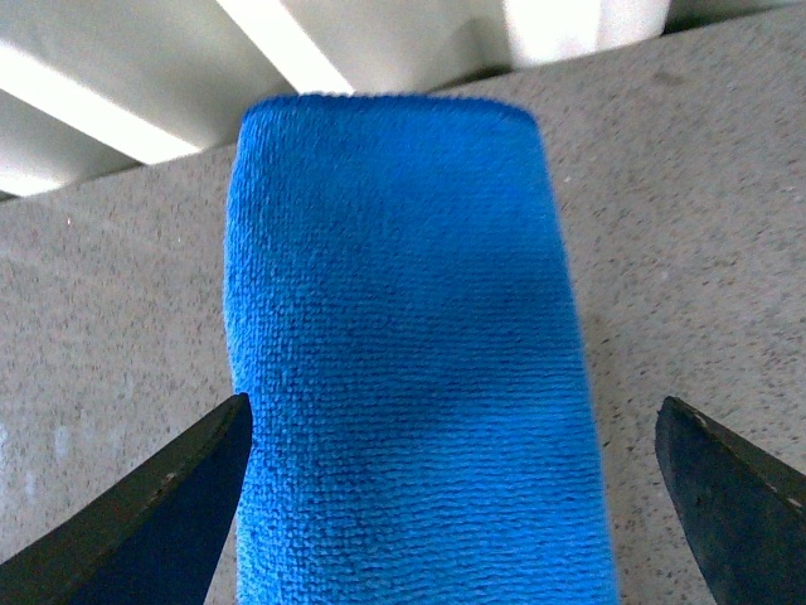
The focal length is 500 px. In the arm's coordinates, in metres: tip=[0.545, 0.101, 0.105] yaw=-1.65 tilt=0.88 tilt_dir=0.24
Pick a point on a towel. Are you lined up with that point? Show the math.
Towel: pixel (404, 378)
Spot straight below the gripper: (481, 428)
Error right in the picture ~ -0.018 m
Error up in the picture ~ 0.013 m
Picture right, in the arm's axes = (cos(yaw), sin(yaw)) = (cos(-1.65), sin(-1.65)) = (-0.079, -0.997)
Picture up, in the arm's axes = (-sin(yaw), cos(yaw)) = (0.997, -0.079)
Move = error right * picture right + error up * picture up = -0.018 * (-0.079, -0.997) + 0.013 * (0.997, -0.079) = (0.014, 0.017) m
New position = tip + move = (0.545, 0.101) + (0.014, 0.017) = (0.559, 0.118) m
Distance to move = sqrt(0.014**2 + 0.017**2) = 0.022 m
Lined up (within 0.02 m)? 0.022 >= 0.02, so no
